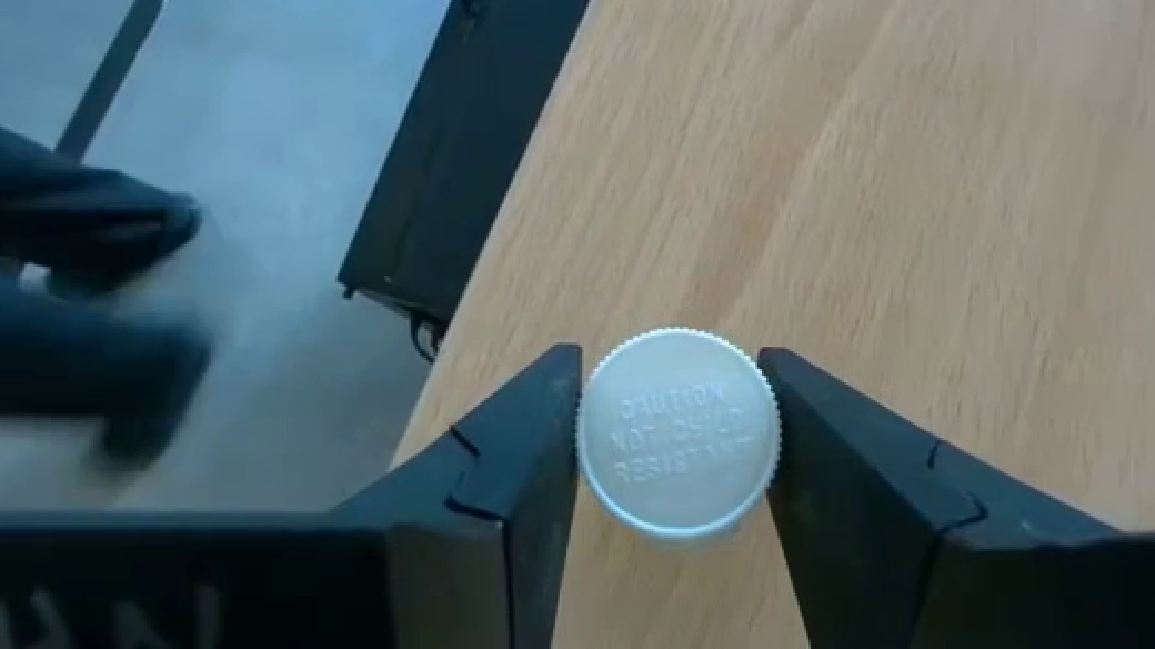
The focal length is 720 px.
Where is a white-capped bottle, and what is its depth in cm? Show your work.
Position in the image: (683, 432)
Edge pixels: (678, 327), (678, 538)
Span in pixels = 538 − 327 = 211 px
True span ≈ 2.6 cm
Depth = focal length × true span / span in pixels = 720 × 2.6 / 211 = 8.9 cm
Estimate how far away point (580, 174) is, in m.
0.177
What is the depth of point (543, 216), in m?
0.174
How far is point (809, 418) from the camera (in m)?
0.082
